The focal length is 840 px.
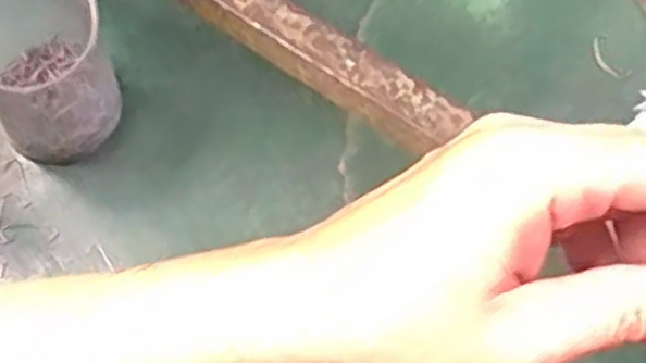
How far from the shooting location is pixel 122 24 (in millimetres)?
681

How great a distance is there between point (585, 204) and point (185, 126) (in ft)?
1.62

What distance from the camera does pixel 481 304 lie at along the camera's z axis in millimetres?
208

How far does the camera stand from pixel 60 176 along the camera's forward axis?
0.65 metres

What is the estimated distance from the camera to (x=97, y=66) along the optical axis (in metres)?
0.65

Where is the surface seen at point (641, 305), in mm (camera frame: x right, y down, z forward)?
(78, 31, 218)

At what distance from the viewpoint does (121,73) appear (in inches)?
26.77

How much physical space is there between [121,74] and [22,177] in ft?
0.38

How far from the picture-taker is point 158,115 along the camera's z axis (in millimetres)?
672

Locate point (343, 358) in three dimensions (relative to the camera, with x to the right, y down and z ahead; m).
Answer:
(0.005, 0.046, 0.220)

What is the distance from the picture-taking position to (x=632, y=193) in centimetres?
21.1

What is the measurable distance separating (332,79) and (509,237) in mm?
321

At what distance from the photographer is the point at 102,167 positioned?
66.2 centimetres

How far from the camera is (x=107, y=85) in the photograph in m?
0.65

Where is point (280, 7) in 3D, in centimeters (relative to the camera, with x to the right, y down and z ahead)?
(-2.7, -10.8, 52.4)

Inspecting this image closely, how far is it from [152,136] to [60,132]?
3.12 inches
